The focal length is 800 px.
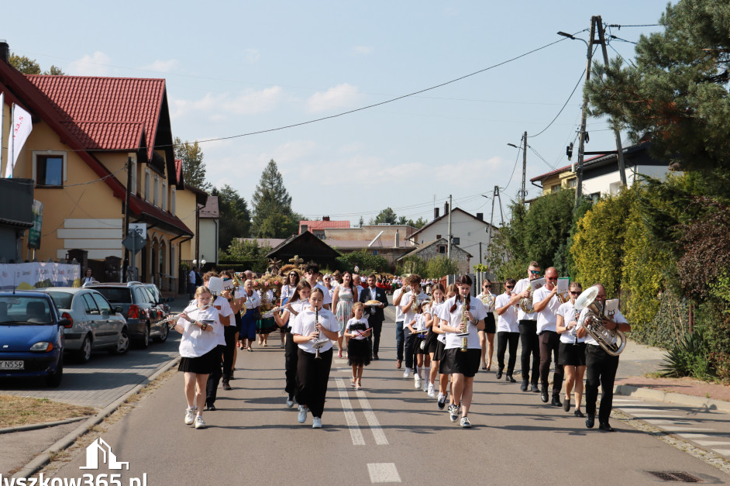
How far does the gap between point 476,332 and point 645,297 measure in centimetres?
1104

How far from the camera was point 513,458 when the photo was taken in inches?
309

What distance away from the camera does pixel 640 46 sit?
14035 millimetres

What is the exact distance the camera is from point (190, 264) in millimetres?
55892

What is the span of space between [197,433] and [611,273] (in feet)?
52.7

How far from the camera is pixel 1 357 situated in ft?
40.6

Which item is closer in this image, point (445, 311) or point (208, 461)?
point (208, 461)

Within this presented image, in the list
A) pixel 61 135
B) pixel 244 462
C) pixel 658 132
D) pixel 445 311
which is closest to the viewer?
pixel 244 462

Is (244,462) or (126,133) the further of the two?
(126,133)

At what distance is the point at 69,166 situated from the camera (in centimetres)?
3381

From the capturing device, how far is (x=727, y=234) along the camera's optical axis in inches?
493

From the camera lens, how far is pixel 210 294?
9915mm

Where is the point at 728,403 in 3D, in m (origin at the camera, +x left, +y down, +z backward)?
(-5.11, 2.26, -11.17)

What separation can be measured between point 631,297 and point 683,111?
28.0ft

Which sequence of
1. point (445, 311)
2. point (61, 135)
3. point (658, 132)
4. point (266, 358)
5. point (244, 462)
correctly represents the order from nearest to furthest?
point (244, 462)
point (445, 311)
point (658, 132)
point (266, 358)
point (61, 135)

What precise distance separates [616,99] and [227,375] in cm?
779

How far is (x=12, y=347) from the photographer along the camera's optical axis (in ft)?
40.9

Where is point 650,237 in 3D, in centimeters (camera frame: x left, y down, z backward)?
(-554, -10, -1539)

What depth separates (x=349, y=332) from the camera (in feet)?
41.5

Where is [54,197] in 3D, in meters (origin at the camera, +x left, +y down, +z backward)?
(13.19, -1.94, -34.01)

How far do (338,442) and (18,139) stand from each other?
22.1m

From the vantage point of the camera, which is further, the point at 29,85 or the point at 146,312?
the point at 29,85

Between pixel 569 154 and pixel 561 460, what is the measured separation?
2448 cm
